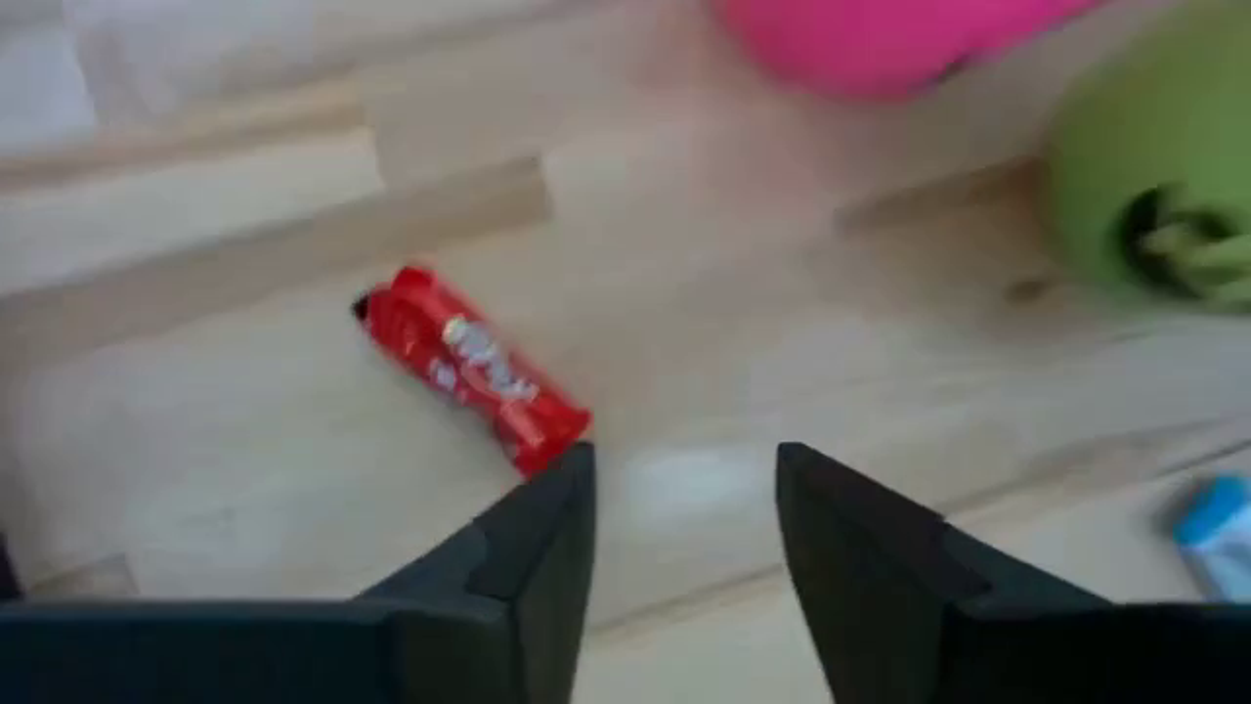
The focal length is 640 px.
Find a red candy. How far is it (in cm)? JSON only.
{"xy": [472, 366], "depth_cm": 20.4}
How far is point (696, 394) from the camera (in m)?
0.224
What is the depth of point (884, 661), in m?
0.070
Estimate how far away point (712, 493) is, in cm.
22.6
